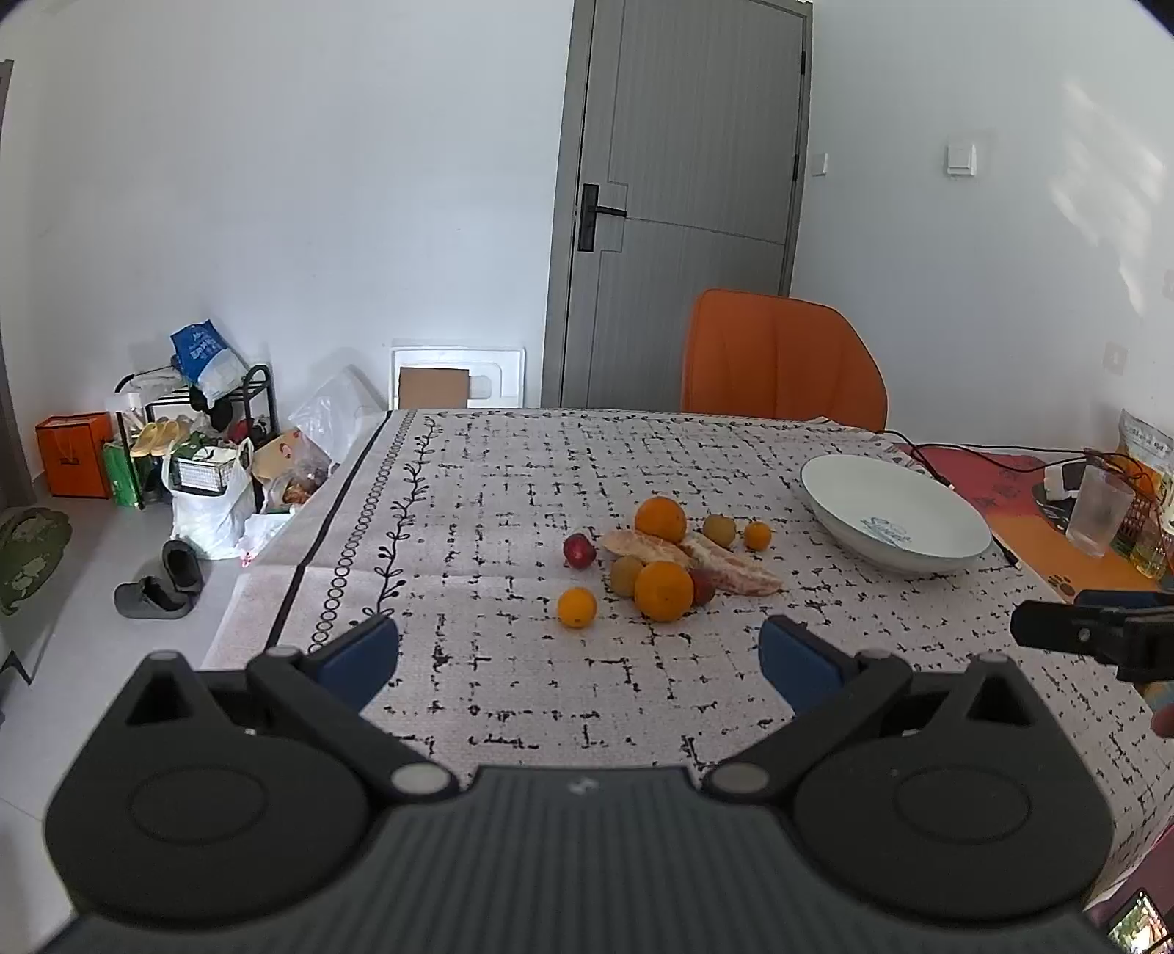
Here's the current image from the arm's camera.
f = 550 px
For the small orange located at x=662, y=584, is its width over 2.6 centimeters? yes
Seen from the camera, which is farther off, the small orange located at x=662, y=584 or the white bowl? white bowl
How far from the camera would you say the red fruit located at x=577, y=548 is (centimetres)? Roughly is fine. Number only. 39
